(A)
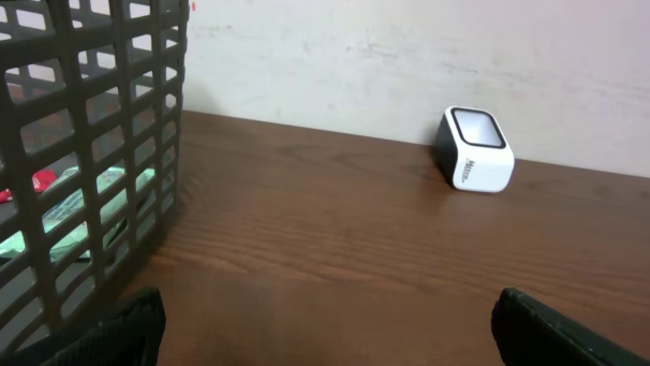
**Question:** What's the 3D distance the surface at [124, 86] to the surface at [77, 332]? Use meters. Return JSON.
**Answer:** {"estimate_m": 0.154}

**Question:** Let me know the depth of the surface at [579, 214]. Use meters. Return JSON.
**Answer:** {"estimate_m": 0.504}

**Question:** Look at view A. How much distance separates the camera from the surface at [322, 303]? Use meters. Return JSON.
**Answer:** {"estimate_m": 0.298}

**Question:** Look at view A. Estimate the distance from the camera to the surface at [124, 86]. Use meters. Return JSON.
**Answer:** {"estimate_m": 0.186}

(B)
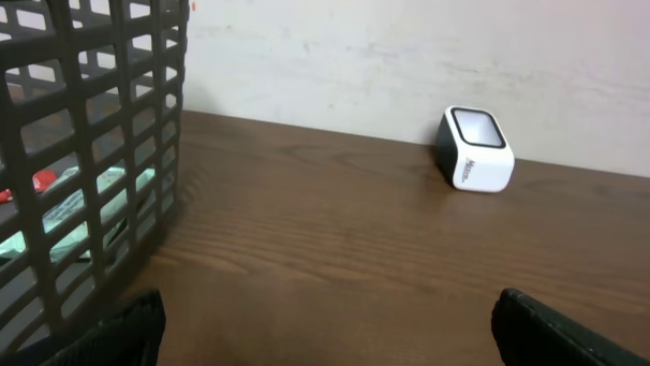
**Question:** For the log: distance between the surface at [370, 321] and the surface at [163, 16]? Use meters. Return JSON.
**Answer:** {"estimate_m": 0.268}

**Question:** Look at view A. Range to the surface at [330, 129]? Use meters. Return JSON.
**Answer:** {"estimate_m": 0.620}

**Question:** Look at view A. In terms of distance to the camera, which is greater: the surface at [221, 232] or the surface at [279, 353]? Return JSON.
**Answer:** {"estimate": "surface at [221, 232]"}

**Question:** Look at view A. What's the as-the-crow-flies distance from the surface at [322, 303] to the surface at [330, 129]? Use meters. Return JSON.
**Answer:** {"estimate_m": 0.379}

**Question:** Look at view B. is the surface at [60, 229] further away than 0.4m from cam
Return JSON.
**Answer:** {"estimate": false}

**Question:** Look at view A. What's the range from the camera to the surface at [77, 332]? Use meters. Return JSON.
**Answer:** {"estimate_m": 0.069}

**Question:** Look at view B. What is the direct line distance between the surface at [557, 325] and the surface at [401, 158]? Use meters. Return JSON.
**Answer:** {"estimate_m": 0.508}

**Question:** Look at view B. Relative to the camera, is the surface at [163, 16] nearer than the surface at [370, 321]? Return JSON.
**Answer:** {"estimate": true}

